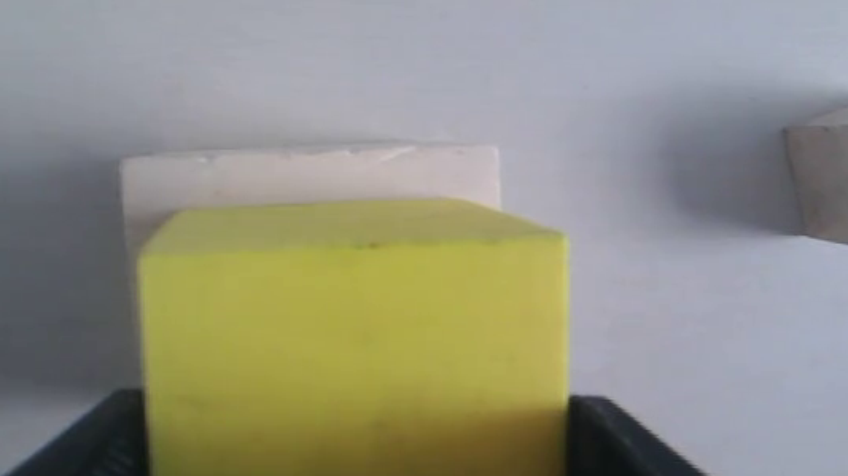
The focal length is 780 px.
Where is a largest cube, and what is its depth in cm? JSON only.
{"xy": [357, 360], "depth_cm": 10.8}
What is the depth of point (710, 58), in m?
0.254
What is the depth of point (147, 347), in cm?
10.4
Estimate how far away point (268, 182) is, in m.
0.164
